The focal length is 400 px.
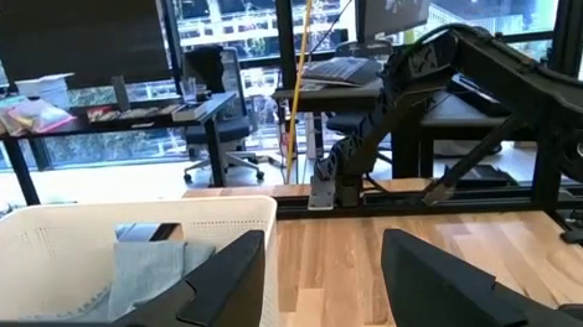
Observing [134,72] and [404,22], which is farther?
[134,72]

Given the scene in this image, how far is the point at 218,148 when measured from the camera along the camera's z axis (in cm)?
240.2

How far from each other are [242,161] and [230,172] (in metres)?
0.127

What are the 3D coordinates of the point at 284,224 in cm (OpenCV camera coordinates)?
(-1.5, 12.4, 80.4)

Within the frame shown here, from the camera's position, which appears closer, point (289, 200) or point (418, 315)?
point (418, 315)

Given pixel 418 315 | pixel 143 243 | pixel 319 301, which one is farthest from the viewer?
pixel 319 301

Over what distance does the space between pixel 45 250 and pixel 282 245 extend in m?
0.393

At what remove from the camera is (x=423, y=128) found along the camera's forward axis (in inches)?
41.73

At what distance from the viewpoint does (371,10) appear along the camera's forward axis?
1123 mm

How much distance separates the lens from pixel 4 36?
10.386ft

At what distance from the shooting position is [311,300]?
0.584m

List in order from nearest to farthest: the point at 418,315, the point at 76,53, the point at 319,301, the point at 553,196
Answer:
the point at 418,315 < the point at 319,301 < the point at 553,196 < the point at 76,53

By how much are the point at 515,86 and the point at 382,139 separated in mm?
308

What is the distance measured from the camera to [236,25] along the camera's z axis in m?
3.354

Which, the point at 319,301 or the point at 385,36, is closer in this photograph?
the point at 319,301

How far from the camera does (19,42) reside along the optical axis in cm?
317.2

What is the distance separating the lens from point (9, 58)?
10.531 ft

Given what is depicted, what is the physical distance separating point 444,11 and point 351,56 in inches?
91.45

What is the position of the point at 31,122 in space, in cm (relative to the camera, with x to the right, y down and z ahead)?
(-137.9, -22.0, 207.8)

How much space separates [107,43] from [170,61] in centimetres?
51.0

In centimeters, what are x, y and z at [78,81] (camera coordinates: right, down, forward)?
(-173.7, -67.1, 322.8)

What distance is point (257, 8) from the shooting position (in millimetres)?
3308

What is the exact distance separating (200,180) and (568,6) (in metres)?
2.656
